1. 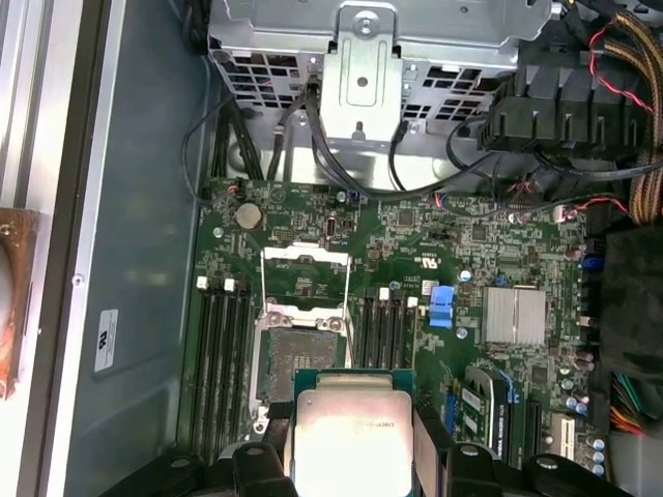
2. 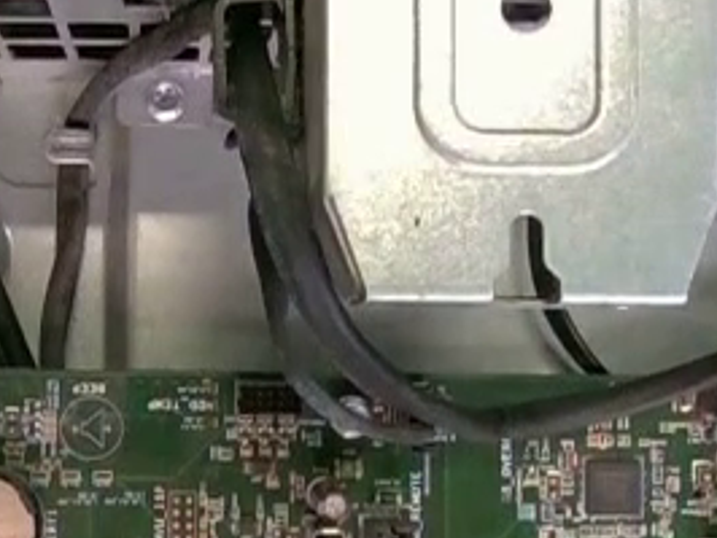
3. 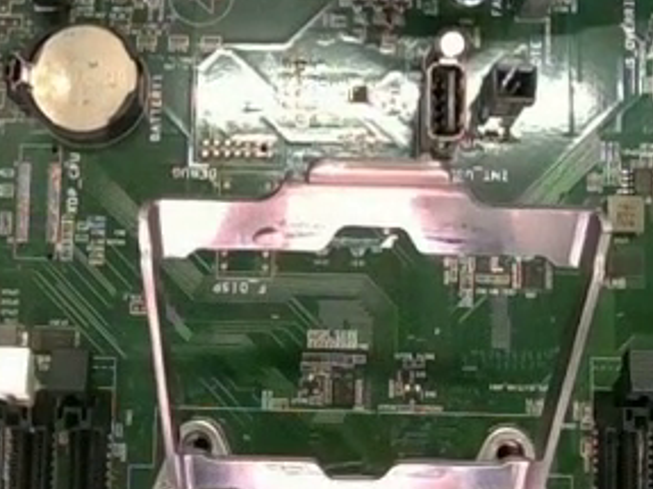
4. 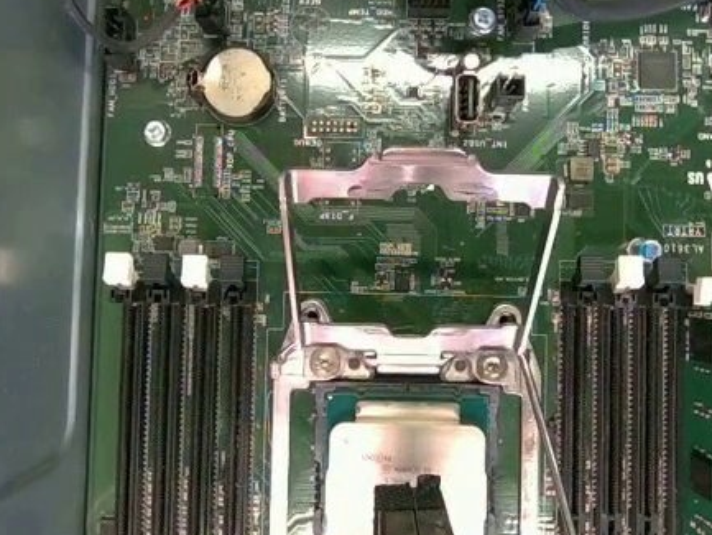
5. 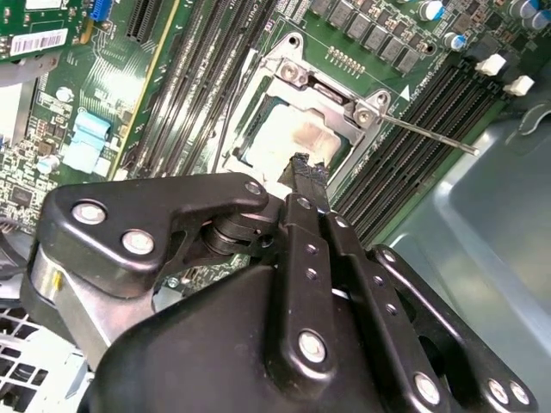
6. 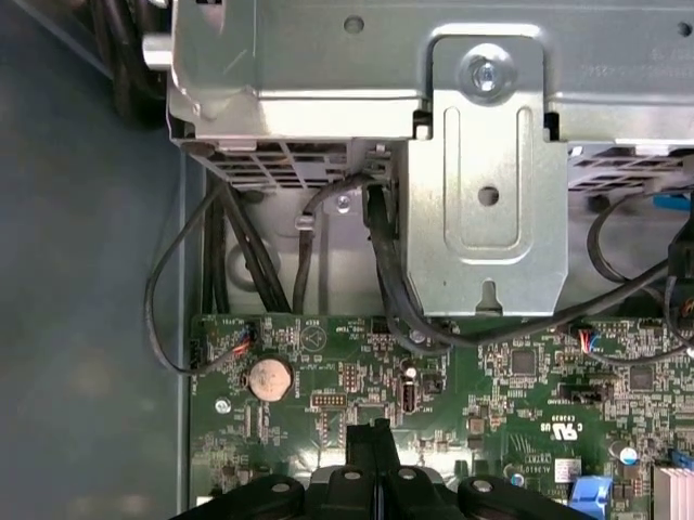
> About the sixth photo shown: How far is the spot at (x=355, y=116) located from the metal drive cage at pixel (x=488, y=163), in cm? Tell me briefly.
Approximately 4.2 cm.
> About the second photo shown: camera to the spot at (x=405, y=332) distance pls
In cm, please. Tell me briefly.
I'd say 22.7 cm.
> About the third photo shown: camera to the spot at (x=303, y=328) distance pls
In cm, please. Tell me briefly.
It's about 16.4 cm away.
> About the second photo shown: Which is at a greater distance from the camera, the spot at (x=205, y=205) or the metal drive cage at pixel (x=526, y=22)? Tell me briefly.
The spot at (x=205, y=205) lies farther out.
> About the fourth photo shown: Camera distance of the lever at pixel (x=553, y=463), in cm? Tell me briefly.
Depth: 18.3 cm.
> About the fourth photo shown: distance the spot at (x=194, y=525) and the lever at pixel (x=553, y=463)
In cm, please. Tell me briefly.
Approximately 10.2 cm.
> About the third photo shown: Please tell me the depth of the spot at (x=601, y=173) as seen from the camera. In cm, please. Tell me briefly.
Its depth is about 17.0 cm.
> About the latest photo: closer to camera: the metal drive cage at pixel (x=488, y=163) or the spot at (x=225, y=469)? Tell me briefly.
The metal drive cage at pixel (x=488, y=163), I think.
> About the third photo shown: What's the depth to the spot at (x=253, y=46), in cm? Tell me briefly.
Close to 17.3 cm.
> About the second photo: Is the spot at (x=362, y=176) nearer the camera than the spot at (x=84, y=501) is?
Yes.
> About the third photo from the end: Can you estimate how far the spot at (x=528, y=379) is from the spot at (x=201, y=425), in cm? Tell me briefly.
Somewhere around 9.3 cm.
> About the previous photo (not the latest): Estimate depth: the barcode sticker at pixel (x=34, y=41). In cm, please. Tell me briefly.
Around 12.2 cm.
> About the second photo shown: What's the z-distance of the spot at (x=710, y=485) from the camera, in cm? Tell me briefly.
Close to 22.1 cm.
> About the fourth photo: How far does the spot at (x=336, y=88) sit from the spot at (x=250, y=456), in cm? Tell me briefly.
Around 10.8 cm.
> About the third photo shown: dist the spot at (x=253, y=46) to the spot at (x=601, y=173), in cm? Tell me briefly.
Best guess: 6.9 cm.
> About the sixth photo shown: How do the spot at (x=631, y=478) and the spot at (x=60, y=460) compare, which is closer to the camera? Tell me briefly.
The spot at (x=60, y=460) sits closer.
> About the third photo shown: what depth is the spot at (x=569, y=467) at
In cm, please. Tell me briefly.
Its depth is about 16.1 cm.
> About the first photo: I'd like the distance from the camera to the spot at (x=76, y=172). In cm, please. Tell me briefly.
17.5 cm.
